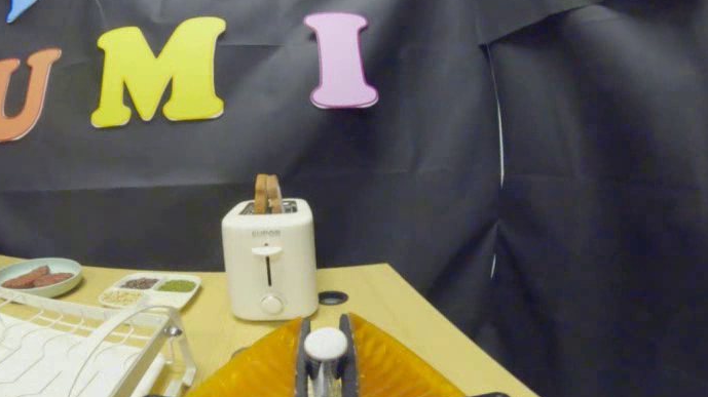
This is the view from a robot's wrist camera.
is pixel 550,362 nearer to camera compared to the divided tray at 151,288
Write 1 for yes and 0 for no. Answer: 0
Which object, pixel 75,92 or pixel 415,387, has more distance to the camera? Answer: Pixel 75,92
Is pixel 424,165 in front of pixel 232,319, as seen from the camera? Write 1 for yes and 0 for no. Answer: 0
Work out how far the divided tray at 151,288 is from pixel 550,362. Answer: About 873 mm
